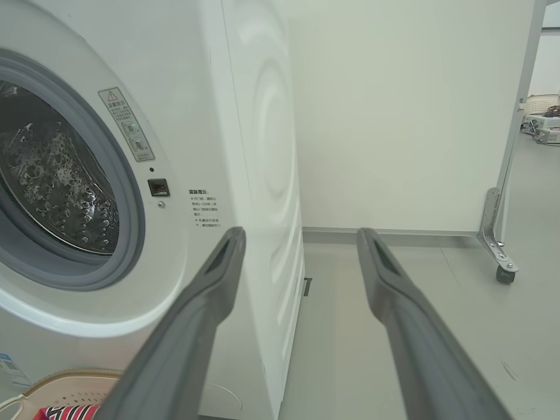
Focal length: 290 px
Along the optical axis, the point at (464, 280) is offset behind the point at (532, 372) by 24.9 centimeters.
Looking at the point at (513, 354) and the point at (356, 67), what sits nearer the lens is the point at (513, 354).
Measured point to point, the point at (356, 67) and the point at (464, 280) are 63.3 centimeters apart.
